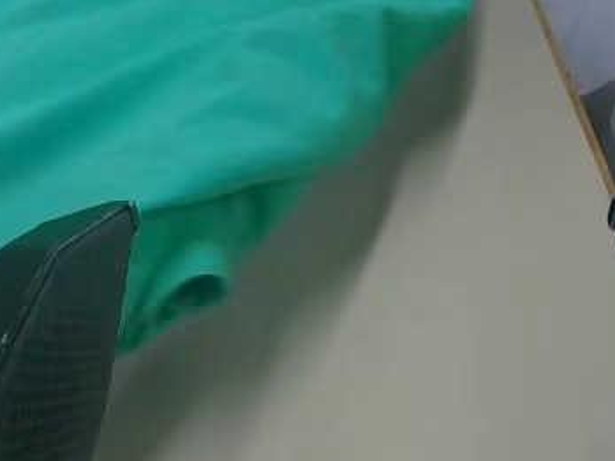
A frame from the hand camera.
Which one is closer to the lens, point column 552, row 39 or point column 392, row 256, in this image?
point column 392, row 256
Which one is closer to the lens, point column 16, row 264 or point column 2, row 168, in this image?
point column 16, row 264
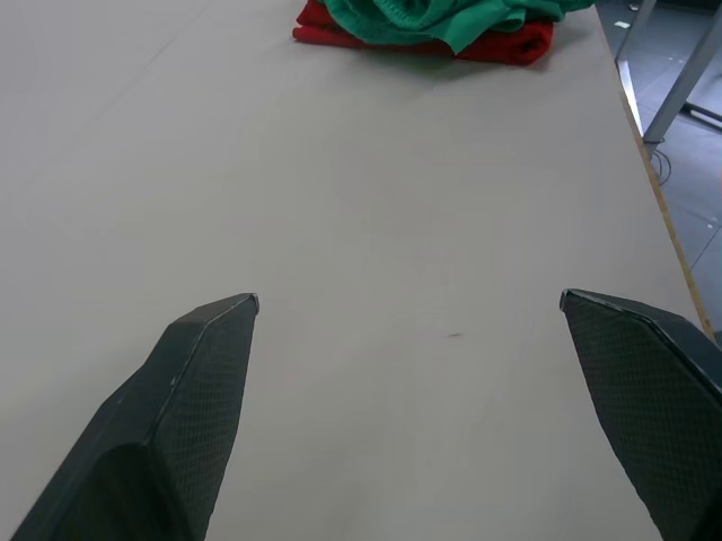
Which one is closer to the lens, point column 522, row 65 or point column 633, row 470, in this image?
point column 633, row 470
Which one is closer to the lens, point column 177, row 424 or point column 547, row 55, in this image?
point column 177, row 424
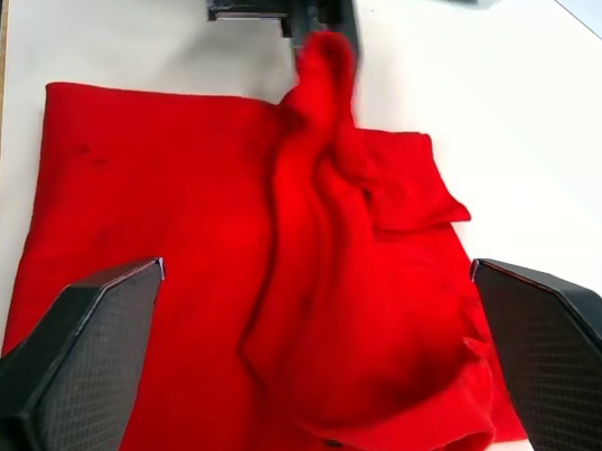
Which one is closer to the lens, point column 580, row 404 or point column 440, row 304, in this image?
point column 580, row 404
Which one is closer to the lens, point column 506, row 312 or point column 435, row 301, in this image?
point column 506, row 312
